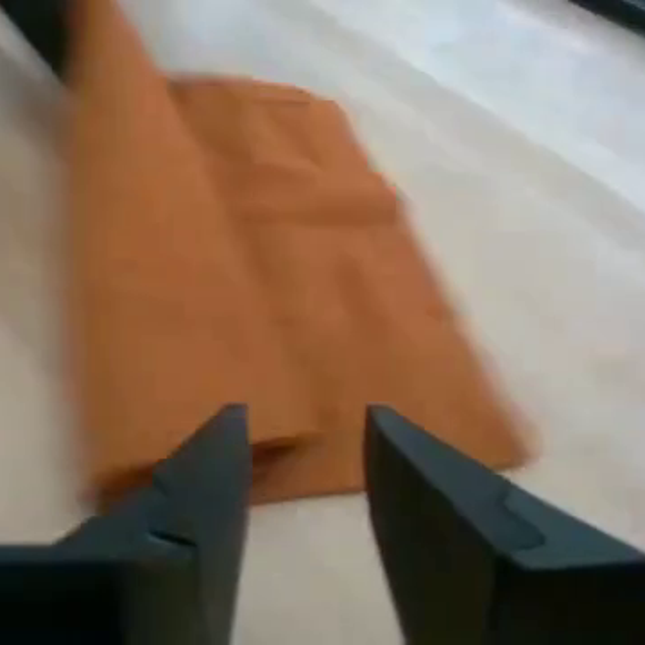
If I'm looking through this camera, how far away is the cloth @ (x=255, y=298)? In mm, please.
The distance between the lens and the cloth is 207 mm.

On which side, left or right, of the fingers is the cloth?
In this image, the cloth sits on the gripper's left.

